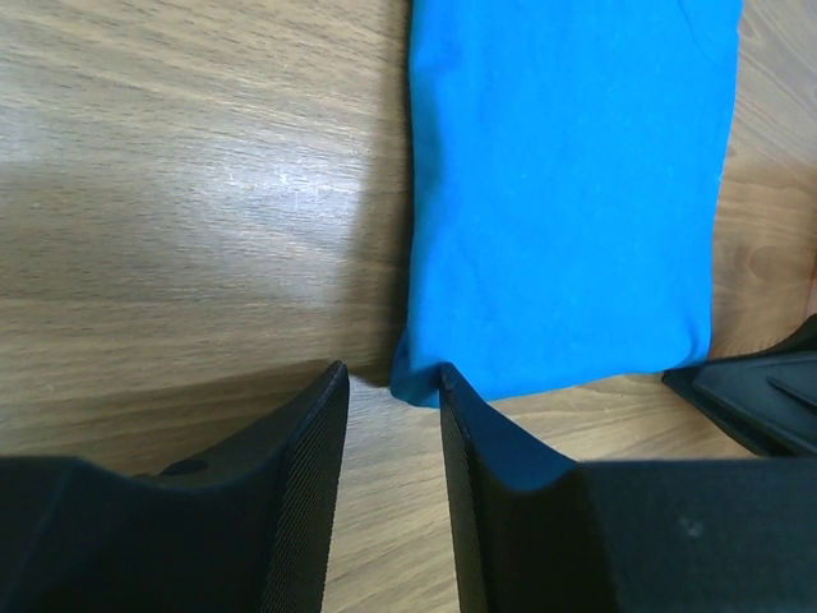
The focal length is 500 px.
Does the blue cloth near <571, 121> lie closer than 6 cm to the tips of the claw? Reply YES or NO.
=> NO
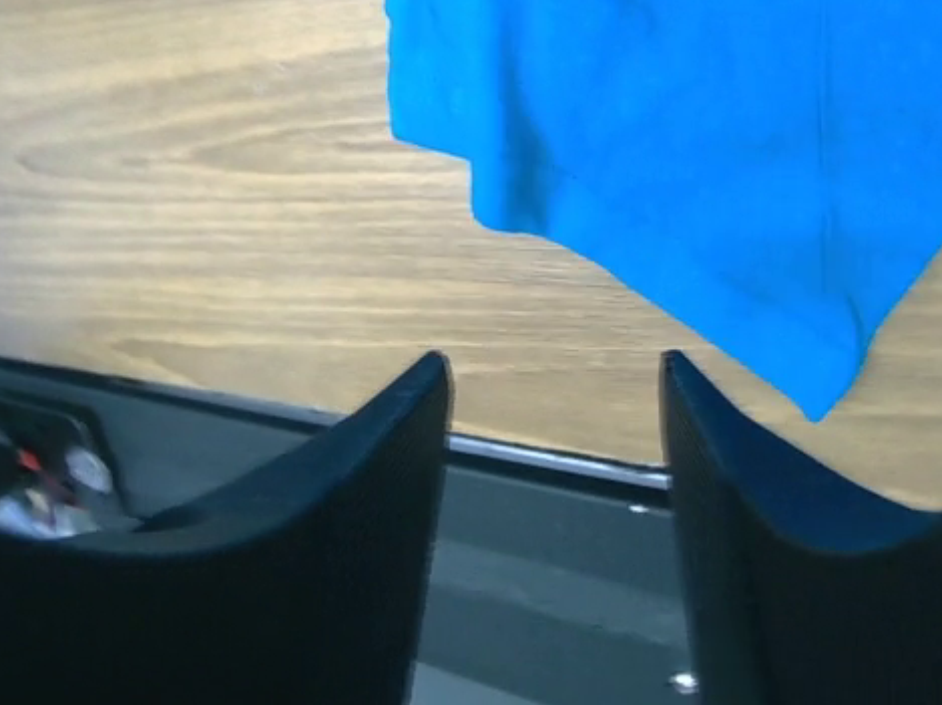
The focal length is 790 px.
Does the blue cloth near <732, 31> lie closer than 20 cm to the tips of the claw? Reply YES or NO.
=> YES
